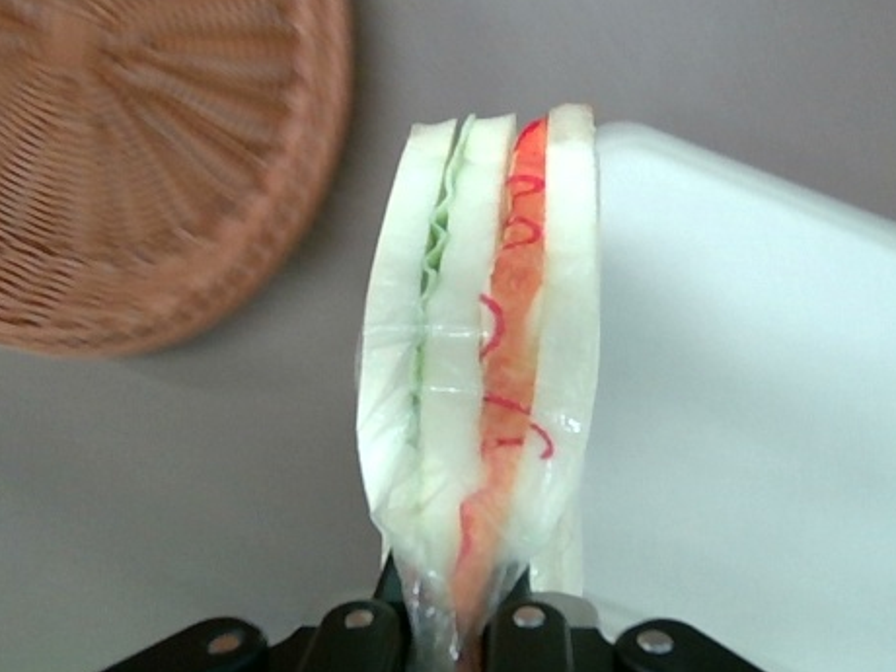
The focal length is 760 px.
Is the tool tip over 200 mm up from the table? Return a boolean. True.
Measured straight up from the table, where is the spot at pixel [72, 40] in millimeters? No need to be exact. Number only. 16
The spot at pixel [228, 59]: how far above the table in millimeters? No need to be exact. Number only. 16
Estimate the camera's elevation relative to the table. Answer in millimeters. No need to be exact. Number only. 381
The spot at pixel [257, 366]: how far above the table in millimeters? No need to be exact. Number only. 0
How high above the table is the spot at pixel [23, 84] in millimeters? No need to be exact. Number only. 15
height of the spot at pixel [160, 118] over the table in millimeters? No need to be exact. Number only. 17
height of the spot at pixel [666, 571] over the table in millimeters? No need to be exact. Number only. 0
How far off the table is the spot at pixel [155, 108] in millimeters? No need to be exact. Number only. 16
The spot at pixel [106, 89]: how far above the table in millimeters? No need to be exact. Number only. 16
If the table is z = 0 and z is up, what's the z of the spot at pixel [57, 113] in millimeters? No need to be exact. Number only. 16
